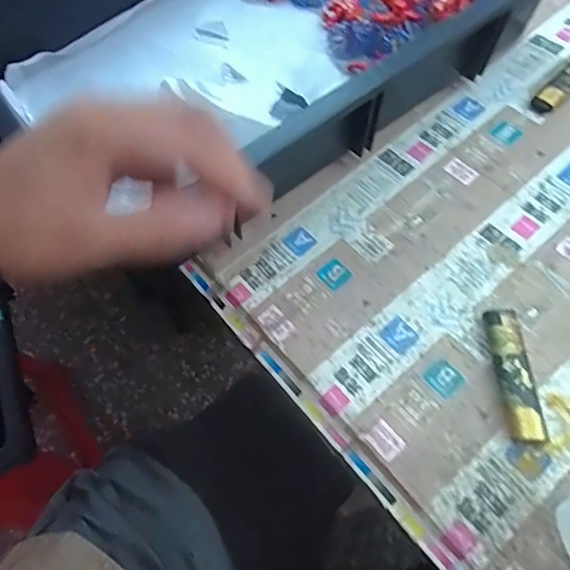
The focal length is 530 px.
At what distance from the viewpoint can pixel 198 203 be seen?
0.721 ft

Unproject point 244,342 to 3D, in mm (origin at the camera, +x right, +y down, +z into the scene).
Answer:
(-30, 39, 380)

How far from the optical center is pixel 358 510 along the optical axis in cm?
97.2

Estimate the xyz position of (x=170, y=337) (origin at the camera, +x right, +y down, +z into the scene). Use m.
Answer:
(-0.246, 0.109, 1.127)

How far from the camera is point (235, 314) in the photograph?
38.5cm

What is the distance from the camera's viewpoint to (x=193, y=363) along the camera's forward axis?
111.0cm

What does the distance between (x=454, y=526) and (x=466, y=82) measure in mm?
337

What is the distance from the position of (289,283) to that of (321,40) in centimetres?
24.1

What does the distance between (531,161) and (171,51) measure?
323 millimetres

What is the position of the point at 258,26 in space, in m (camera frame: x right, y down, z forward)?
(-0.026, -0.248, 0.485)

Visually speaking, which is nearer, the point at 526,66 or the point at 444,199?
the point at 444,199

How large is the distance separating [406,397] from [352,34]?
304 millimetres

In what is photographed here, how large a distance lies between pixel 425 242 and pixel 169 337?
817 millimetres

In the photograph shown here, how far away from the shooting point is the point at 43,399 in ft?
3.431

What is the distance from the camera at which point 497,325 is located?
1.192 feet

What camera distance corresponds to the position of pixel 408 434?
13.70 inches

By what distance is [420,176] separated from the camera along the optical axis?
1.394 ft

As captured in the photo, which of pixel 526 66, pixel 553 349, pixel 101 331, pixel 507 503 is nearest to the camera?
pixel 507 503

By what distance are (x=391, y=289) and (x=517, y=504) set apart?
0.459 feet

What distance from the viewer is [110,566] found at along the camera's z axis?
0.425 metres

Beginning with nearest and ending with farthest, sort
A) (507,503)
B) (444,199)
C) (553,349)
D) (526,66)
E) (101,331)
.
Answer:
(507,503), (553,349), (444,199), (526,66), (101,331)

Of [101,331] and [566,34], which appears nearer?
[566,34]

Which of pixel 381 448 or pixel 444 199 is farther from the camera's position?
pixel 444 199
